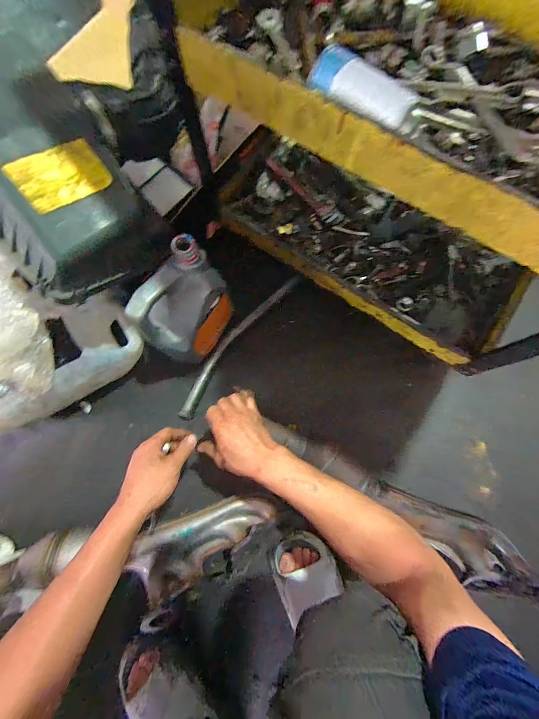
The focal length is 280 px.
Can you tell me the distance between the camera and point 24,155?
37.0cm

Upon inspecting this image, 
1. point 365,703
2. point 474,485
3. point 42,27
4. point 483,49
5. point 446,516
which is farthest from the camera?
point 42,27

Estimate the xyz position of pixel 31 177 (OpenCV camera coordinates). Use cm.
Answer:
(-30.3, -23.1, 35.9)

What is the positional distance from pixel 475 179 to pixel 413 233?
15.88 inches

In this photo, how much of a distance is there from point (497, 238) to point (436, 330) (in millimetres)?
316

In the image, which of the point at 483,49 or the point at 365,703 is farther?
the point at 483,49

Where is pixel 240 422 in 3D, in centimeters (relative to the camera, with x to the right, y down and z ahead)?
(-4.6, 10.0, 44.7)

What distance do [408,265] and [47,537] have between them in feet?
3.091

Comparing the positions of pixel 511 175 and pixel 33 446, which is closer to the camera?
pixel 511 175

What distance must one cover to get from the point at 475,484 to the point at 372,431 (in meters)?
0.247

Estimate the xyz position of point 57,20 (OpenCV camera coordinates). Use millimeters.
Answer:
(-766, -1225, 1020)

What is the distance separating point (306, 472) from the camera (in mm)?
404

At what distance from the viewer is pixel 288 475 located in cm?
39.6

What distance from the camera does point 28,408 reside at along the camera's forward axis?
563mm

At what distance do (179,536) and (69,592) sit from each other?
273 mm

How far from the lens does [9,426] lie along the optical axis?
596 mm

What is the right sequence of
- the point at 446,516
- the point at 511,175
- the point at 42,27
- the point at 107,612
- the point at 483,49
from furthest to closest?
the point at 42,27, the point at 446,516, the point at 107,612, the point at 483,49, the point at 511,175

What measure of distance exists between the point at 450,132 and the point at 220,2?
1.317 ft

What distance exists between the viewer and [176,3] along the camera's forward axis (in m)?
0.406

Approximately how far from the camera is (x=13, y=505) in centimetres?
66.4

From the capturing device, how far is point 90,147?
381mm

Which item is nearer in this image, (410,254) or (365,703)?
(365,703)

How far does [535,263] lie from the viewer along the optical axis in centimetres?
34.0
